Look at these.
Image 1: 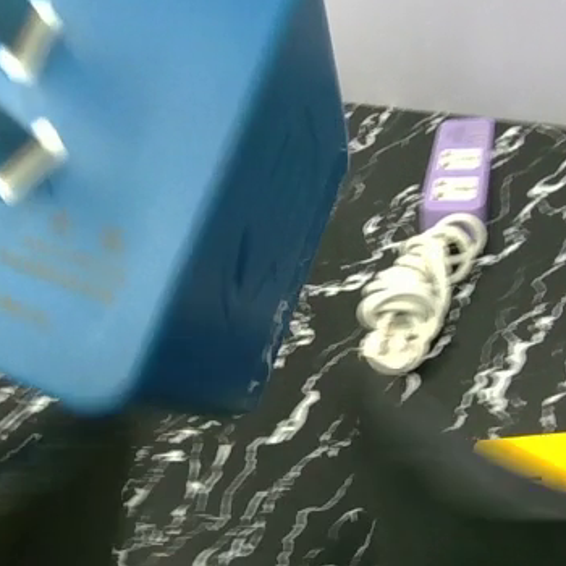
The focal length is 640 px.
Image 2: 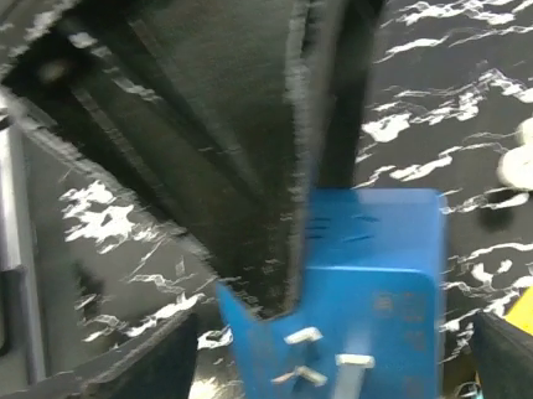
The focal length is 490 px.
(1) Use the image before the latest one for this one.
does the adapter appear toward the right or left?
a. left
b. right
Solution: a.
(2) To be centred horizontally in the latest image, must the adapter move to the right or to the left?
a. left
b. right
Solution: a.
